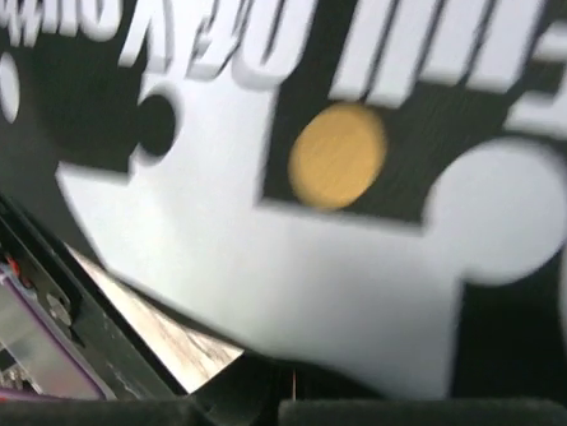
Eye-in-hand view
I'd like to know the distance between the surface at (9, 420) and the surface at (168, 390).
It's about 34 centimeters.

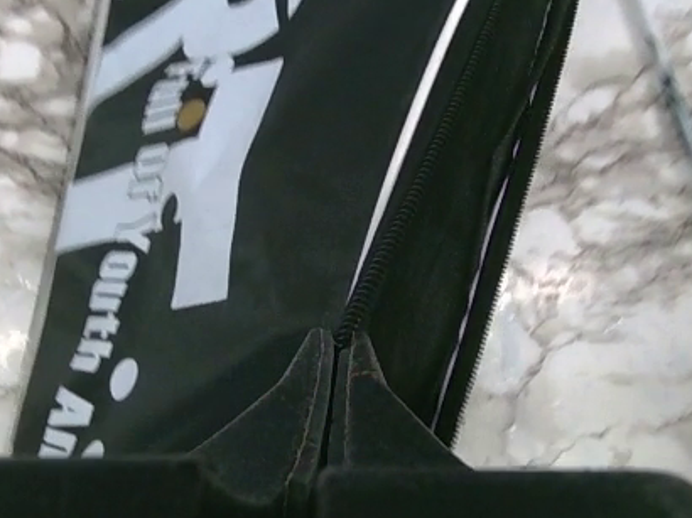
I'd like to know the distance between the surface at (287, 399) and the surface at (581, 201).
It's about 28 centimeters.

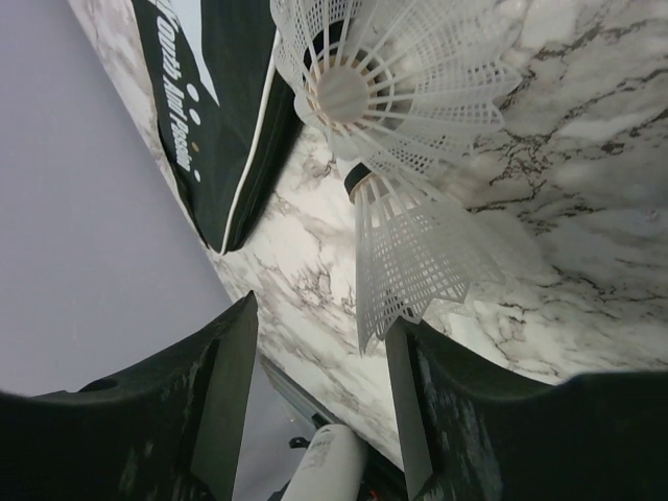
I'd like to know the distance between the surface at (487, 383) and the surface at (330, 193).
It's about 16 centimeters.

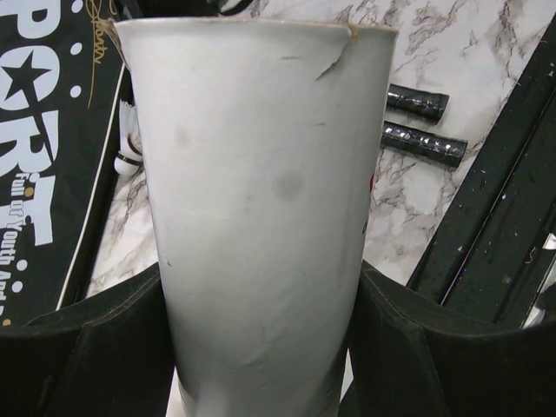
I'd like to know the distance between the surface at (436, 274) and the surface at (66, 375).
It's about 32 centimeters.

